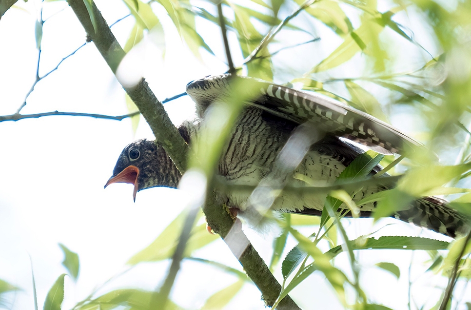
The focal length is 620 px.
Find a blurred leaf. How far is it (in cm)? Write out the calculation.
Pixel: (392, 243)
Endpoints: (325, 252), (448, 242)
Span in the image = sqrt((448 - 325)^2 + (252 - 242)^2) = 123 px
True span ≈ 9.5 cm
Depth = focal length * true span / span in the image = 620 * 9.5 / 123 = 47.9 cm
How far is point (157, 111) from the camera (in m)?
0.599
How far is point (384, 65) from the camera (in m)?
0.369
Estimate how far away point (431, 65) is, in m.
0.350
